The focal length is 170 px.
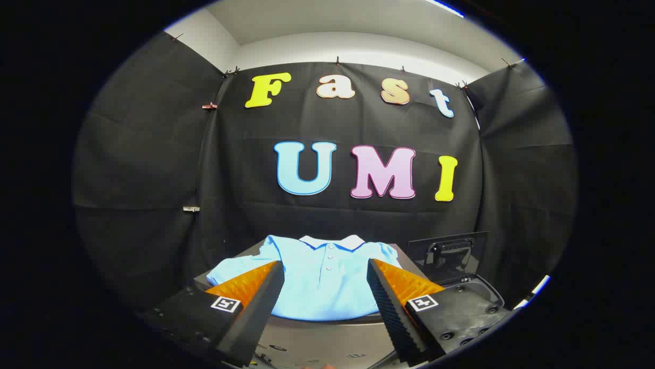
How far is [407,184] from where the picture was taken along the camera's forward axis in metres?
0.92

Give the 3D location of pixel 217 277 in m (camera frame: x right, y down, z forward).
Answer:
(-0.158, 0.151, 0.179)

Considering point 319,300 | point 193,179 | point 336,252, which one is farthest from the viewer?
point 193,179

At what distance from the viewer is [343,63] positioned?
937mm

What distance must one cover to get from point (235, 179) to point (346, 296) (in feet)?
3.00

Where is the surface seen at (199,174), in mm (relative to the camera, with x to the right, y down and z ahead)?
(-733, -75, 805)

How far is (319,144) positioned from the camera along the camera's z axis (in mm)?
919

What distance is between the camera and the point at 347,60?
0.95m

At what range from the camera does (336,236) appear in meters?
0.92

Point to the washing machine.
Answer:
(478, 286)

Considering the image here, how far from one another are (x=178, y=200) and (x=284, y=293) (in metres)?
0.86

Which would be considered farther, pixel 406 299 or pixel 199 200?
pixel 199 200

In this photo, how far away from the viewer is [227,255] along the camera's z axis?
0.87 meters

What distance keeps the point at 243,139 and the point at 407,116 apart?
0.99 meters

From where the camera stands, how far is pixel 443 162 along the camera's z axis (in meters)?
0.91

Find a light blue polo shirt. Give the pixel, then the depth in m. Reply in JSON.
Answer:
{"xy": [324, 278], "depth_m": 0.232}

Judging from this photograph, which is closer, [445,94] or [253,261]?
[253,261]

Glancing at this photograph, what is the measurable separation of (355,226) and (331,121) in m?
0.68

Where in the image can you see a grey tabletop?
[324,337]

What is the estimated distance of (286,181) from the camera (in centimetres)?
90.9
